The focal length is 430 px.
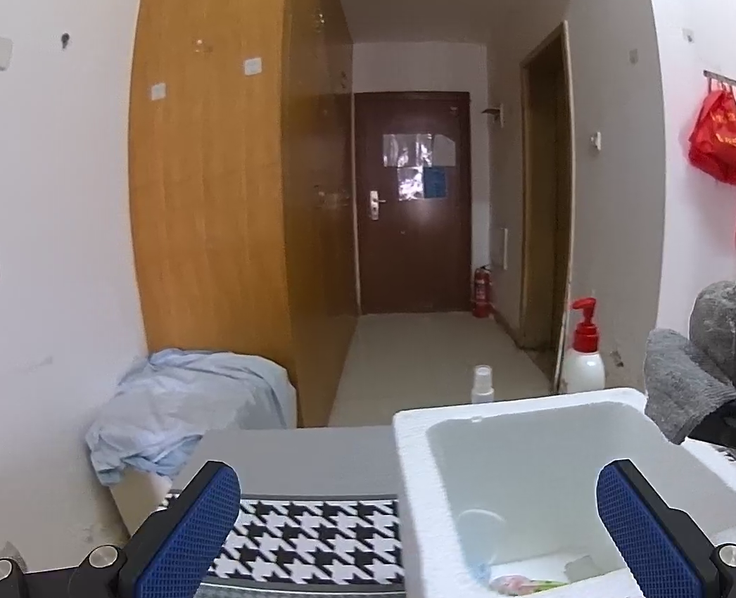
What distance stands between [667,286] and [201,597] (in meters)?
1.534

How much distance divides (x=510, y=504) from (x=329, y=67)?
2528 mm

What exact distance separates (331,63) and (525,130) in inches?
51.45

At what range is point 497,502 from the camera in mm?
266

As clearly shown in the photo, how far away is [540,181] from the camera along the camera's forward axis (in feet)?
8.494

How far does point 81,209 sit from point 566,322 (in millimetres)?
2178

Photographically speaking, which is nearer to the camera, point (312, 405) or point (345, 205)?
point (312, 405)

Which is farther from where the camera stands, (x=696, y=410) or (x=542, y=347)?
(x=542, y=347)

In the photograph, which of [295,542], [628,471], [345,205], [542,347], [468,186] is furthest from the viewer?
[468,186]

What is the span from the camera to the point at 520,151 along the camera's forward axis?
2.746 meters

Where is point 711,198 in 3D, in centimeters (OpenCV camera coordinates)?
(118.5, -38.9, 114.5)

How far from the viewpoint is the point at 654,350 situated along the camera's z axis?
0.484 ft

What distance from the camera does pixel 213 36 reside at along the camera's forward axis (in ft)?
4.039

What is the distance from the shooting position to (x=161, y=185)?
1.355 metres

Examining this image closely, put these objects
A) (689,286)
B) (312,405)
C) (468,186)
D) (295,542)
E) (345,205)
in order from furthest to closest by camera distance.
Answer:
(468,186) → (345,205) → (312,405) → (689,286) → (295,542)

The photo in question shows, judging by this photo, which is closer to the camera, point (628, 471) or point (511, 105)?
point (628, 471)

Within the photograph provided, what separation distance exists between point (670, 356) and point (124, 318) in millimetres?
1547

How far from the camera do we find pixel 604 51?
1.434m

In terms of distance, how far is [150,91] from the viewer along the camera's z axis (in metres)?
1.279

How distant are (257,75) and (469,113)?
280.8 cm

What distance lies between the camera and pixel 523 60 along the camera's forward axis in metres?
2.461

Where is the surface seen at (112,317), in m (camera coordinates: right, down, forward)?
(-0.856, 0.044, 1.269)

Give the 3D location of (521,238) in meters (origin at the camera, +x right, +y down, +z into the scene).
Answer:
(1.052, -0.436, 2.861)
